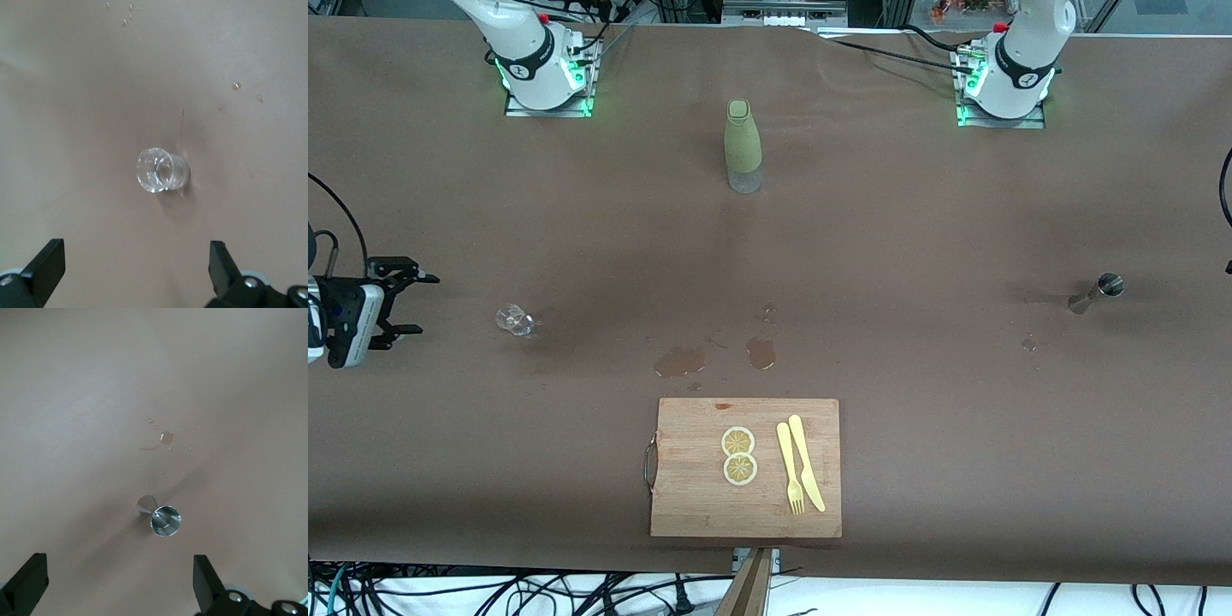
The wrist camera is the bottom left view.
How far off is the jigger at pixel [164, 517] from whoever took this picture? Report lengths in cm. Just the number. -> 40.4
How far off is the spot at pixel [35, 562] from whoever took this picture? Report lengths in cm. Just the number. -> 13.5
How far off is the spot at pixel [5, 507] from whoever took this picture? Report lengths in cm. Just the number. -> 41.1
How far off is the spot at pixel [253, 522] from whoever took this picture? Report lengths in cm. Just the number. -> 55.9
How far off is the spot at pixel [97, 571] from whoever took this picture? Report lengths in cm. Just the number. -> 46.2
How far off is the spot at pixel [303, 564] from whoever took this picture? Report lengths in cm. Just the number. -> 60.5
